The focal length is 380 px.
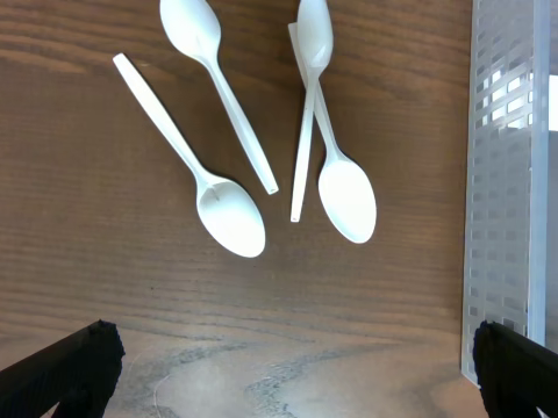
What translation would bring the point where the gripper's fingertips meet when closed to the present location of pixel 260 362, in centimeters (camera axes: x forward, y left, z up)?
(16.7, 1.5, -7.3)

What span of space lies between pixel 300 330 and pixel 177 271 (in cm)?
9.5

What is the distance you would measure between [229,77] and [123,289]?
16.5cm

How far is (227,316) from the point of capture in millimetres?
262

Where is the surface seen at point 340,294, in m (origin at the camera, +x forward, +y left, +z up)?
(0.269, -0.044, -0.061)

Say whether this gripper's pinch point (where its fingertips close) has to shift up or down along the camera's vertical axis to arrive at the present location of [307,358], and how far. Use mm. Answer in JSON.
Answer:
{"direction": "down", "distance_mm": 71}

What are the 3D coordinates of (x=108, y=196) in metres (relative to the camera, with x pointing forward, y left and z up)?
(0.261, 0.116, 0.008)

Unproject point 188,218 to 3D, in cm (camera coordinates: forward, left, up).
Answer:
(26.4, 6.2, -0.7)

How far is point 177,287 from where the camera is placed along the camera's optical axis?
261 millimetres

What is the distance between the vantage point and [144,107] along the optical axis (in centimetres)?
26.5

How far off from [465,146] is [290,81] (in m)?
0.142

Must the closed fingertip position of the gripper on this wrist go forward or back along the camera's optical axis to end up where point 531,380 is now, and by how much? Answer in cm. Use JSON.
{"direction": "back", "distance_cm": 2.5}

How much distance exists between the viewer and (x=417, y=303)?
10.76 inches

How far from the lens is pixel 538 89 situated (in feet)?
0.652

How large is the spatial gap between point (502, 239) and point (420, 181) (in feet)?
0.235

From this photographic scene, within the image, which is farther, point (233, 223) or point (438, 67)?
point (438, 67)

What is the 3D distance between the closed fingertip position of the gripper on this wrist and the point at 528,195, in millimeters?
177

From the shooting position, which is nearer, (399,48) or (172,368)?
(172,368)

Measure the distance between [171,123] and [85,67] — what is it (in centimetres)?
7.1

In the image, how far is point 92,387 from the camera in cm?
8.7

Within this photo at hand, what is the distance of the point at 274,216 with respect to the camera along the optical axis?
26.9cm

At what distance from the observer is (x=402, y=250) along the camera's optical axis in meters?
0.275

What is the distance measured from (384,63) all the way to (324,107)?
0.193 ft

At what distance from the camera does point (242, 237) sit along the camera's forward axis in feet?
0.853
